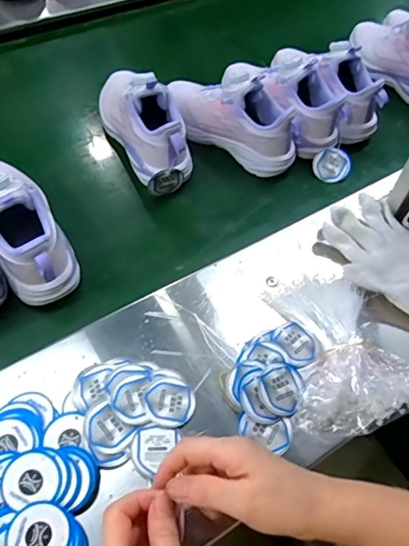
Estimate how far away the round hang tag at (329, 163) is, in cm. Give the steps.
Opposite edges: (312, 165), (351, 165)
Actual span ≈ 5.7 cm
Span in pixels = 351 − 312 = 39 px
Focal length ≈ 470 px
Depth = focal length × actual span / span in pixels = 470 × 5.7 / 39 = 68.7 cm
